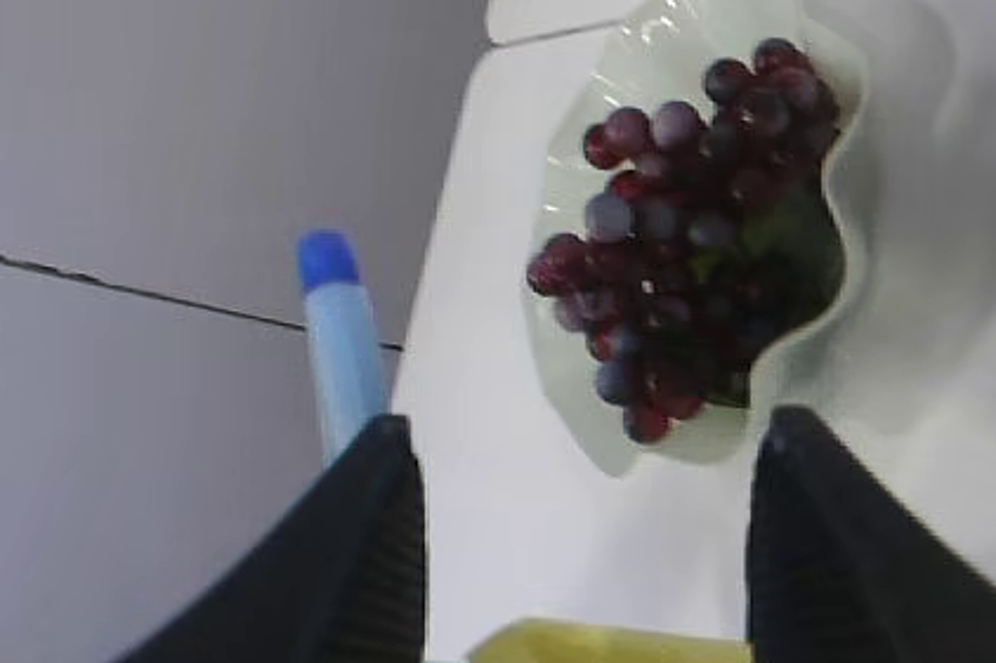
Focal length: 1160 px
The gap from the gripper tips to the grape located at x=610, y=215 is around 30.1 cm.
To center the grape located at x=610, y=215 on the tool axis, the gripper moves 1.6 cm right and 10.6 cm down.
